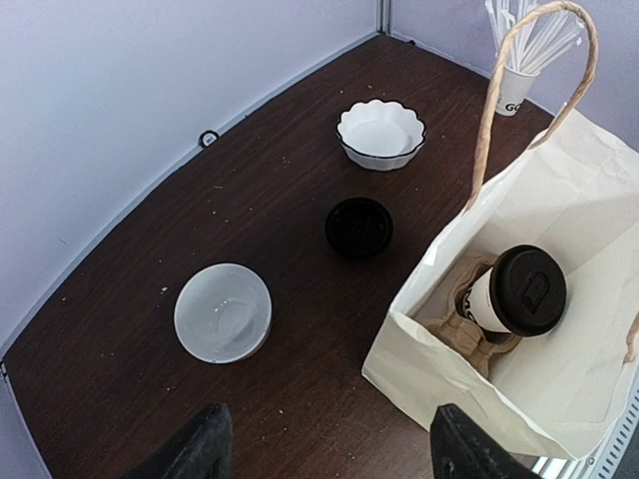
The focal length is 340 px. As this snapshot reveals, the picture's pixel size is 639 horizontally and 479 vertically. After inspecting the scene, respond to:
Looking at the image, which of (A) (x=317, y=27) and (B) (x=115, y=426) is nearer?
(B) (x=115, y=426)

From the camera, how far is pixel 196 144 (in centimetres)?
58.4

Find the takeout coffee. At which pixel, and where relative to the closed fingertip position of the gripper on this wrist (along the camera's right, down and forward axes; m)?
(504, 298), offset (0.156, -0.009, 0.177)

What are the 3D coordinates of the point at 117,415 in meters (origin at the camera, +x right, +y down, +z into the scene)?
(-0.288, 0.226, 0.358)

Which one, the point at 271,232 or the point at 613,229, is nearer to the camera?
the point at 613,229

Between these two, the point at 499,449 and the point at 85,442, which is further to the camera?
the point at 85,442

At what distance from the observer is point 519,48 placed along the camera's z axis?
46.5 cm

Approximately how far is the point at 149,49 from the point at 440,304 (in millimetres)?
550

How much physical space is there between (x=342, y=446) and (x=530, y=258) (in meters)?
0.282

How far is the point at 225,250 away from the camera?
46.3cm

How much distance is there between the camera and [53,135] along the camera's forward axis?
1.163ft

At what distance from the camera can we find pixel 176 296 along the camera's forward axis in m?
0.435

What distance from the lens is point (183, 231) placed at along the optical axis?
48.4cm

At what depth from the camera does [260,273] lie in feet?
1.450

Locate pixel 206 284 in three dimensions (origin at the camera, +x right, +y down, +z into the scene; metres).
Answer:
(-0.146, 0.042, 0.383)

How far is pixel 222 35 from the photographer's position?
0.476m

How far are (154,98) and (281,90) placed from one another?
0.885ft

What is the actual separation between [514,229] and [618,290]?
143 mm

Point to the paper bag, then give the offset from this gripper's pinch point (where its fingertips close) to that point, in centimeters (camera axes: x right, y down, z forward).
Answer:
(584, 180), offset (20.8, -11.0, 12.3)
